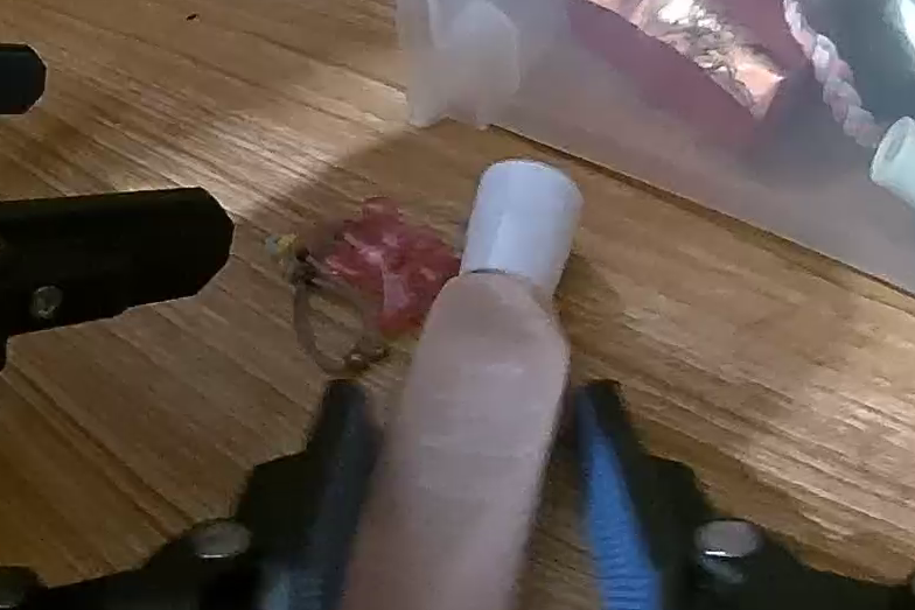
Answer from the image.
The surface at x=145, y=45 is 0 mm above the tabletop.
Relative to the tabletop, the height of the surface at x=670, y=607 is 43 mm.
